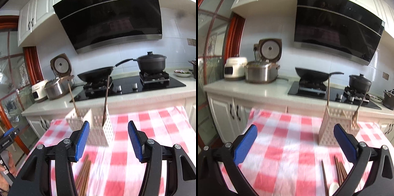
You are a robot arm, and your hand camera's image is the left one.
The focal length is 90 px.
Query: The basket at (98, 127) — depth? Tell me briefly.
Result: Around 11.7 inches.
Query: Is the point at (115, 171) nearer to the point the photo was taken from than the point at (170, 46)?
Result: Yes.
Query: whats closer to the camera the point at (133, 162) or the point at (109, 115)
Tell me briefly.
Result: The point at (133, 162) is nearer the lens.
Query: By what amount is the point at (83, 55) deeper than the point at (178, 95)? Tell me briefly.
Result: Close to 25.5 inches.
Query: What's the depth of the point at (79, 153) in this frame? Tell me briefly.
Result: Maybe 2.9 inches.
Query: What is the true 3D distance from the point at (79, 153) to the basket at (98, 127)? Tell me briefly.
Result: 9.0 inches
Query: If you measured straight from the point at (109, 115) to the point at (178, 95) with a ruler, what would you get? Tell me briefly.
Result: Just about 16.1 inches.
